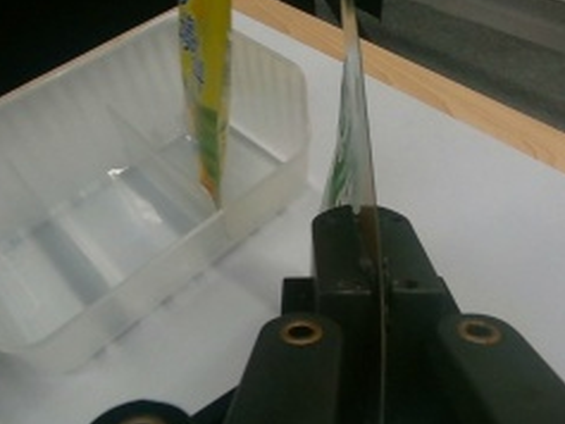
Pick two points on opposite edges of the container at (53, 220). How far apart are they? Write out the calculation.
Actual span ≈ 16.7 cm
Edge pixels: (52, 72), (171, 292)
Apparent span = sqrt((171 - 52)^2 + (292 - 72)^2) = 250 px
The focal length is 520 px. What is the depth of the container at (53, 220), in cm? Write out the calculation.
Distance = focal length * actual span / apparent span = 520 * 16.7 / 250 = 34.7 cm
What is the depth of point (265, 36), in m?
0.524
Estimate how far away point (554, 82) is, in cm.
148.3
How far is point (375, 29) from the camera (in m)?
1.722
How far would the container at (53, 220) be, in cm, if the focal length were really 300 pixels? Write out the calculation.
Distance = focal length * actual span / apparent span = 300 * 16.7 / 250 = 20.0 cm
